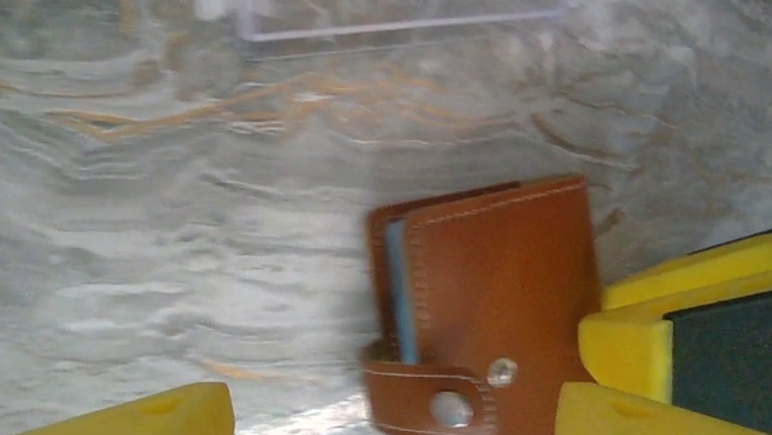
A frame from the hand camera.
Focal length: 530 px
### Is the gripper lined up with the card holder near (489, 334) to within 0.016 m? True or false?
False.

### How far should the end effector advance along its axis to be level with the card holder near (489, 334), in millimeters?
55 mm.

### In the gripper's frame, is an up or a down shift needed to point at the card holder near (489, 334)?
Down.

